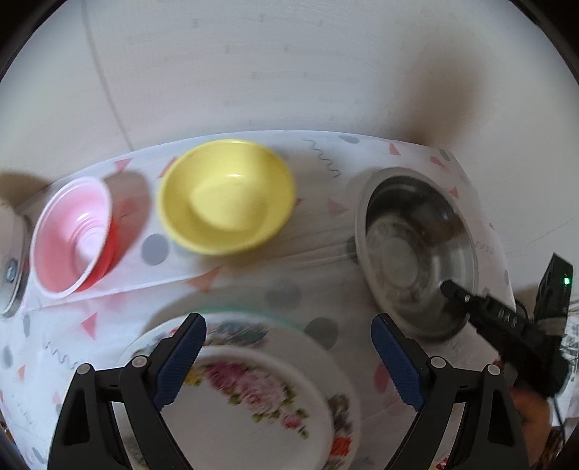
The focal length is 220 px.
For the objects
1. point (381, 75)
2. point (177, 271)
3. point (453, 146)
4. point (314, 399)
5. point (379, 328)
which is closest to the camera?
point (379, 328)

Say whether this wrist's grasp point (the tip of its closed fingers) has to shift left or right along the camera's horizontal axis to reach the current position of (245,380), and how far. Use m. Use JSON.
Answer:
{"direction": "left", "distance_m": 0.031}

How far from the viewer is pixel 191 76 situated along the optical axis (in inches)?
6.24

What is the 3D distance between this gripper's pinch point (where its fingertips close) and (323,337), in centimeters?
7.3

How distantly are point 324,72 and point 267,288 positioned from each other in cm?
24.9

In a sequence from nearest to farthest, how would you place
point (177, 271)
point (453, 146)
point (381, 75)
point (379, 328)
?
point (379, 328) → point (177, 271) → point (381, 75) → point (453, 146)

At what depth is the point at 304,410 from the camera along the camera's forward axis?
14.2 centimetres

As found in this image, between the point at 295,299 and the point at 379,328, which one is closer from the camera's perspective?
the point at 379,328

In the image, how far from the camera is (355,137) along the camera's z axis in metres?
0.277

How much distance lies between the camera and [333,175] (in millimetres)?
243

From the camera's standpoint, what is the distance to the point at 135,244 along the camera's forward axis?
0.177 m

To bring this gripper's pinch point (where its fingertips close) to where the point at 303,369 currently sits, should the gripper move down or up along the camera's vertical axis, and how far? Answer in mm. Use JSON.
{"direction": "down", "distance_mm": 48}

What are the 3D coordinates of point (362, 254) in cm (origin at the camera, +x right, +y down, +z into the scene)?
(5.5, 0.2, 15.9)

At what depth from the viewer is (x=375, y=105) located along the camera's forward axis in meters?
0.255

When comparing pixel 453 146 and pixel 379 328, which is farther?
pixel 453 146

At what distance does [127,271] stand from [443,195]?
33.2 centimetres

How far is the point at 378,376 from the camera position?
6.99 inches

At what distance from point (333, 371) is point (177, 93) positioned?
29.9 centimetres

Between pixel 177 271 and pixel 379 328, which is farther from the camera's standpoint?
pixel 177 271

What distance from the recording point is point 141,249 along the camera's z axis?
0.177 meters

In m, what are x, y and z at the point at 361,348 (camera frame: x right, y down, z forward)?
(0.069, 0.090, 0.185)

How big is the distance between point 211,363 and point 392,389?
0.572ft

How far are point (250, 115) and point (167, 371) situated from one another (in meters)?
0.274

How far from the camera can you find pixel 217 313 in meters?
0.141

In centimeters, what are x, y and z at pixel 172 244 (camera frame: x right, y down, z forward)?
(-10.6, -0.6, 18.5)

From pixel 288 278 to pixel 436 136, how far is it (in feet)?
1.389

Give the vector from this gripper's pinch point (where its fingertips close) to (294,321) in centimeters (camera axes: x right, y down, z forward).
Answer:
(0.6, 2.5, 5.2)
